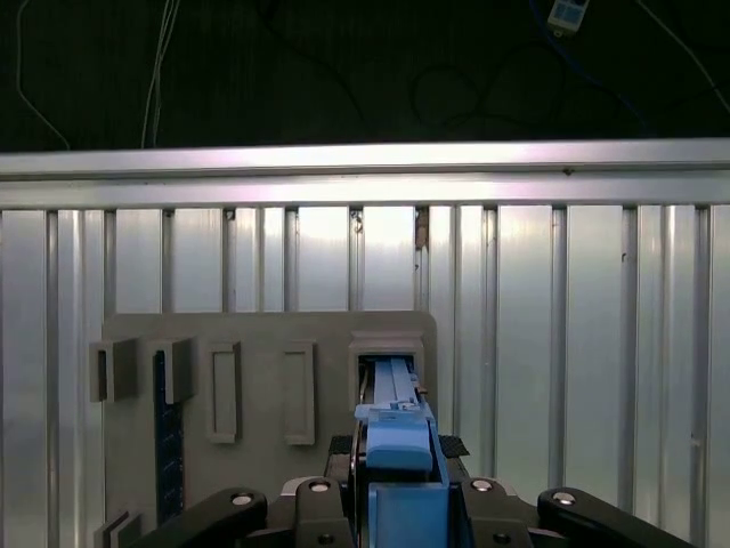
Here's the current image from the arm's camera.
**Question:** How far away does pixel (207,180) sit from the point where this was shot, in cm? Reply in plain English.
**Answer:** 28.2 cm.

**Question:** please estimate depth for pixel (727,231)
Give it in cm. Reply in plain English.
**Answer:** I'd say 25.5 cm.

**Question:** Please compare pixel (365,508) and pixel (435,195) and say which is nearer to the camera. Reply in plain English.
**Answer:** Looks like pixel (365,508).

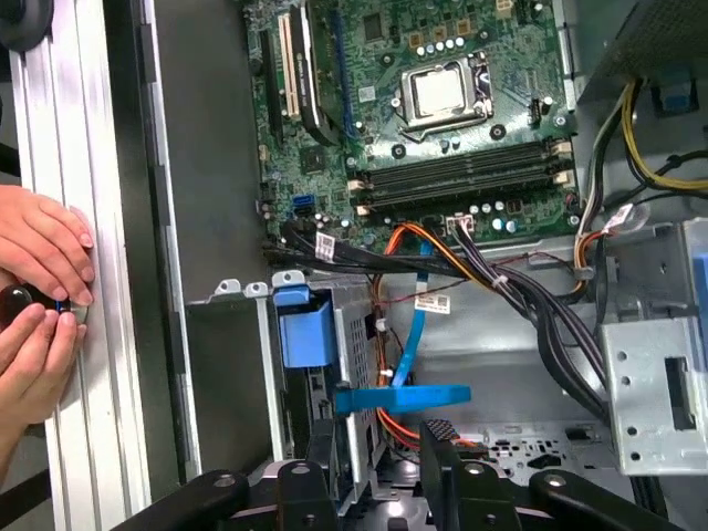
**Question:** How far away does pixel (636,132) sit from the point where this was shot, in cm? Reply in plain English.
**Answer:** 31.1 cm.

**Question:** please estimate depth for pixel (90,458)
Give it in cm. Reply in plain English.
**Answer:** I'd say 45.1 cm.

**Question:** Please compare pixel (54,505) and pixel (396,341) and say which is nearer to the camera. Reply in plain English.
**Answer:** Looks like pixel (396,341).

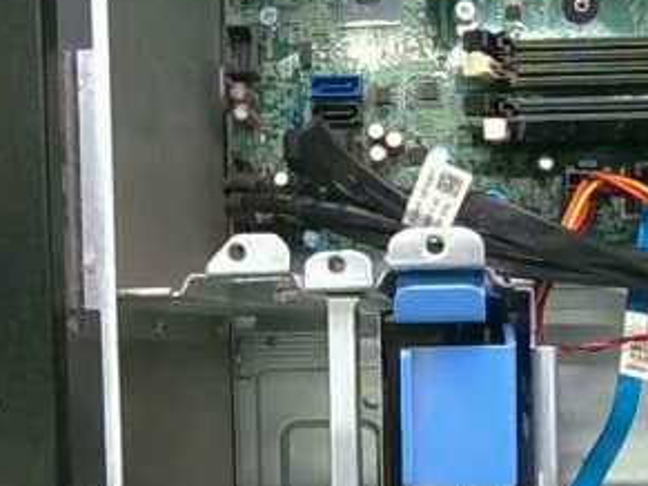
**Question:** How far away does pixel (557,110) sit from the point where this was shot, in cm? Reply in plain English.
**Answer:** 29.2 cm.

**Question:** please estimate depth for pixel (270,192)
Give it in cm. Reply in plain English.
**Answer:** I'd say 27.4 cm.

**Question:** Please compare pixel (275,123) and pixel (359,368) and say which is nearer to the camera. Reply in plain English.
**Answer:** Looks like pixel (359,368).

